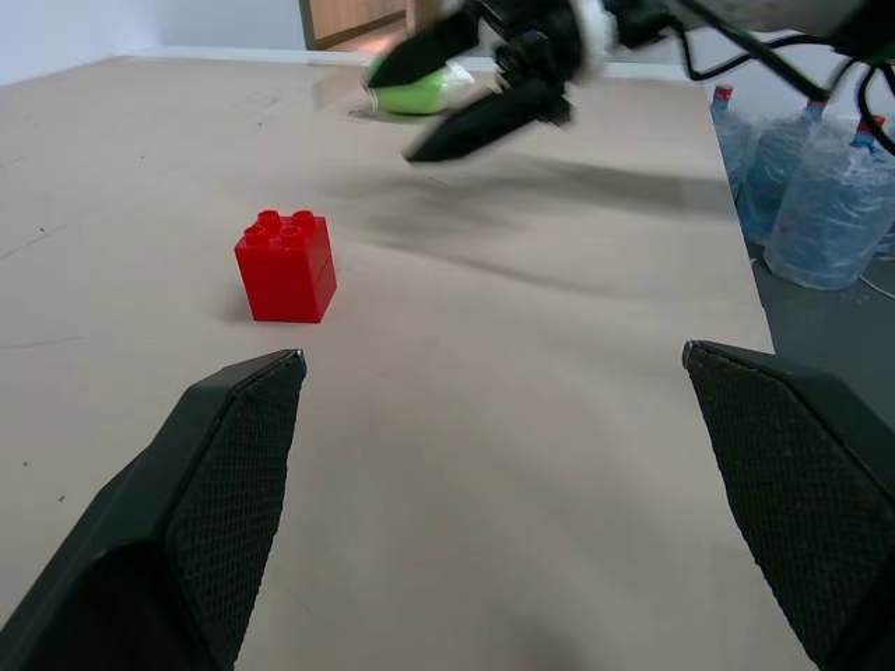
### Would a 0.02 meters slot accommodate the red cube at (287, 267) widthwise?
No.

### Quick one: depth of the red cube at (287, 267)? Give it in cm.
22.2 centimeters.

